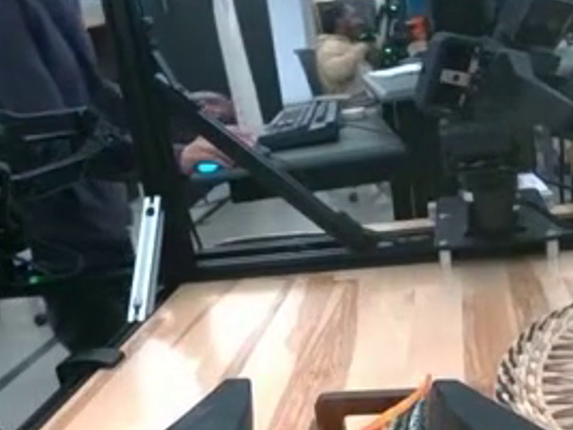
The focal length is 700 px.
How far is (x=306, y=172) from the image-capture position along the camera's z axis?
1.144m

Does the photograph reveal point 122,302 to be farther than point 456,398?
Yes

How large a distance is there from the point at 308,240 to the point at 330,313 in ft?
0.626

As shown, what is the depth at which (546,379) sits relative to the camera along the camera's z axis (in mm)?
465

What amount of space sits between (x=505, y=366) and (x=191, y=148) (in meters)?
0.475

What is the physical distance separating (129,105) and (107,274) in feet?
0.698

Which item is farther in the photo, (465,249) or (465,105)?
(465,249)

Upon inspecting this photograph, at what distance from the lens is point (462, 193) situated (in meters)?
0.756

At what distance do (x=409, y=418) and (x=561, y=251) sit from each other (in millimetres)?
450

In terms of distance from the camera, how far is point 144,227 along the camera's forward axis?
30.82 inches

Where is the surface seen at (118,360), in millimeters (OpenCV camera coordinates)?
(-152, 132, 617)

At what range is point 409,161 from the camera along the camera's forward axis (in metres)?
1.121

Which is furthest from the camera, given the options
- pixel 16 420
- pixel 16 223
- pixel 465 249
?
pixel 16 223

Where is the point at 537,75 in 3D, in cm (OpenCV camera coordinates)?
(20.7, -11.3, 59.1)

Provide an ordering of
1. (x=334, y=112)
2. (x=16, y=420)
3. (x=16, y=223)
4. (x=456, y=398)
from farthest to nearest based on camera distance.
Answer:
(x=334, y=112)
(x=16, y=223)
(x=16, y=420)
(x=456, y=398)

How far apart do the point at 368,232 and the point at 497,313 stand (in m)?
0.221

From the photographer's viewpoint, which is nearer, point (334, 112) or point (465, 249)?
point (465, 249)

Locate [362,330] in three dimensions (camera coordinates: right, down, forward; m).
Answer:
(0.066, 0.102, 0.604)

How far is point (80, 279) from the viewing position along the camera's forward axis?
33.71 inches

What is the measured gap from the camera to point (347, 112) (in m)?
1.446

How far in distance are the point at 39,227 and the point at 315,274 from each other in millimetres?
375

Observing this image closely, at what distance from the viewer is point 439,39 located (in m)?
0.548

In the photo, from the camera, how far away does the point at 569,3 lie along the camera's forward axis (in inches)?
22.59
